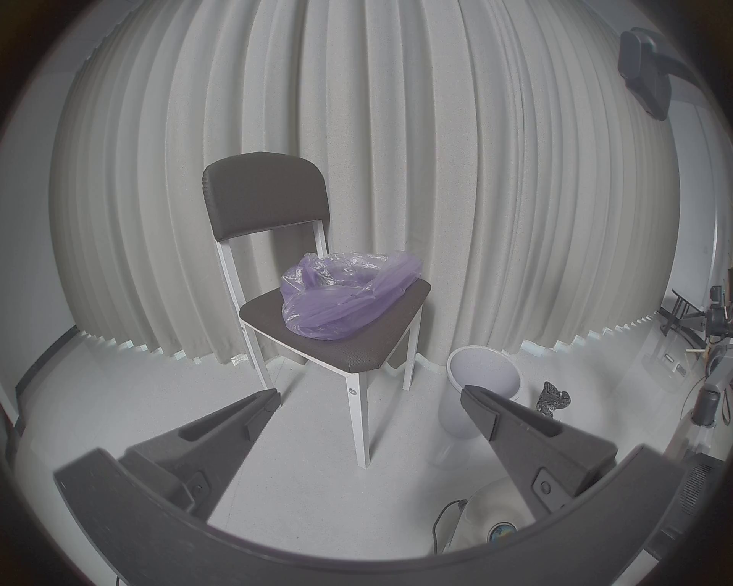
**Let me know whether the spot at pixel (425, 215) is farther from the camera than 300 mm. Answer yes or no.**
yes

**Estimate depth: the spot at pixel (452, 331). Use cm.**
72.9 cm

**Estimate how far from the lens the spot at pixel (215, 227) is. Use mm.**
357 mm

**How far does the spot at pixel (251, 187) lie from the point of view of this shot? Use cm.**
39.8 cm

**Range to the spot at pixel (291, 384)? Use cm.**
71.9 cm

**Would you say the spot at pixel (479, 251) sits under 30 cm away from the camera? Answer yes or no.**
no

